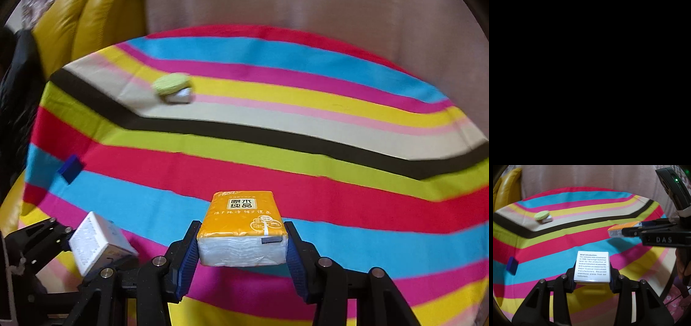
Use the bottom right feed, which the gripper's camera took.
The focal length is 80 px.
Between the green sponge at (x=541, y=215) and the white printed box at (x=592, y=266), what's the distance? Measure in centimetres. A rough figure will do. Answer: As the crow flies, the green sponge at (x=541, y=215) to the white printed box at (x=592, y=266) is 34cm.
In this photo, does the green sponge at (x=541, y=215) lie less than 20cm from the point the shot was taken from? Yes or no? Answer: No.
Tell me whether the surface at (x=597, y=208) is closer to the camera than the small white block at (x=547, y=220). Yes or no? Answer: No.
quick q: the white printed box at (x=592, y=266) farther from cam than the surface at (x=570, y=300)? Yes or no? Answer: No.
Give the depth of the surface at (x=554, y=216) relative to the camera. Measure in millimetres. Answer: From the lens, the surface at (x=554, y=216) is about 336mm away.
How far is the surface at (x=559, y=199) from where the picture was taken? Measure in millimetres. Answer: From the lens, the surface at (x=559, y=199) is about 352mm away.
